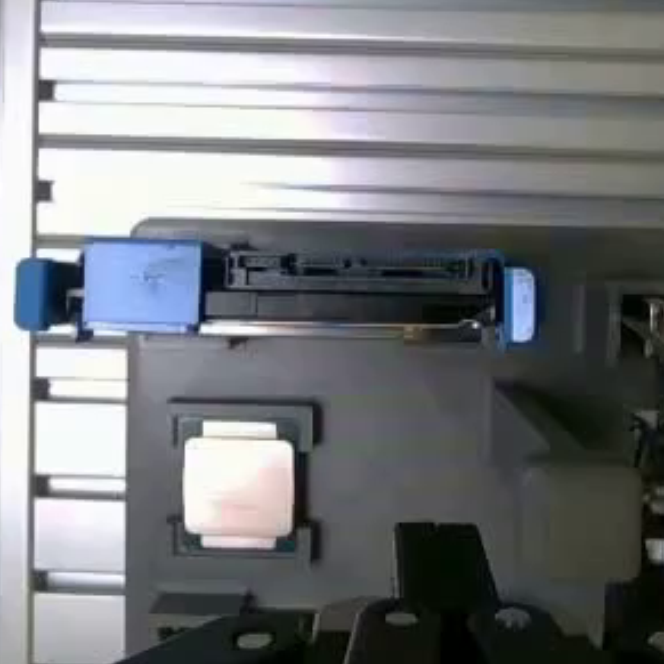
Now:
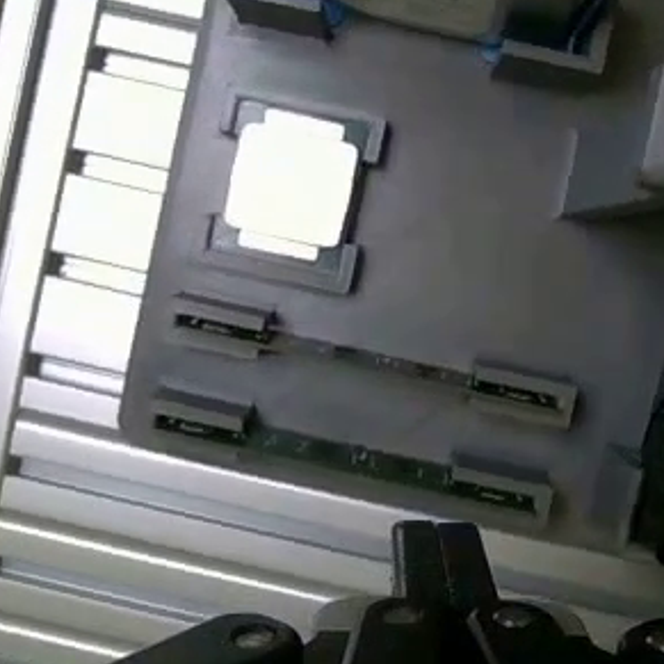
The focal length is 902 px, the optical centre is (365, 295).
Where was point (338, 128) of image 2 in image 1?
[271, 427]
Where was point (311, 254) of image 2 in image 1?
[270, 544]
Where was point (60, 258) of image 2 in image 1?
[44, 572]
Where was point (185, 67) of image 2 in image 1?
[122, 379]
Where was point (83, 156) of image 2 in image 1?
[45, 475]
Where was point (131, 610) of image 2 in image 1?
out of view
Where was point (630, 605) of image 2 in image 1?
out of view
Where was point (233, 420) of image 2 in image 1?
out of view
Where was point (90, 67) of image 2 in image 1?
[35, 396]
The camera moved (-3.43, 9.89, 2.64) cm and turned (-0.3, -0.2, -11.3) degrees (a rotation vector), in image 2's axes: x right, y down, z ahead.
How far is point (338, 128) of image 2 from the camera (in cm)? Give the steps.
In image 1: (271, 427)
Lens distortion: small
With the camera's turn undone = (271, 427) rotated by (0.3, 0.2, 11.3) degrees = (251, 402)
Disparity in y = 402 - 128 = 274 px
Pixels from centre = 402 - 295 = 107 px
Depth = (focal length * move down - pixels from centre * move ahead) / disparity = (902 * 9.89 - 107 * 2.64) / 274 = (8920.78 - 282.48) / 274 = 8638.3 / 274 = 31.5 cm
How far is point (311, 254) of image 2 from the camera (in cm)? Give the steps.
In image 1: (270, 544)
Lens distortion: small
With the camera's turn undone = (270, 544) rotated by (0.3, 0.2, 11.3) degrees = (227, 516)
Disparity in y = 516 - 254 = 262 px
Pixels from centre = 516 - 295 = 221 px
Depth = (focal length * move down - pixels from centre * move ahead) / disparity = (902 * 9.89 - 221 * 2.64) / 262 = (8920.78 - 583.44) / 262 = 8337.34 / 262 = 31.8 cm
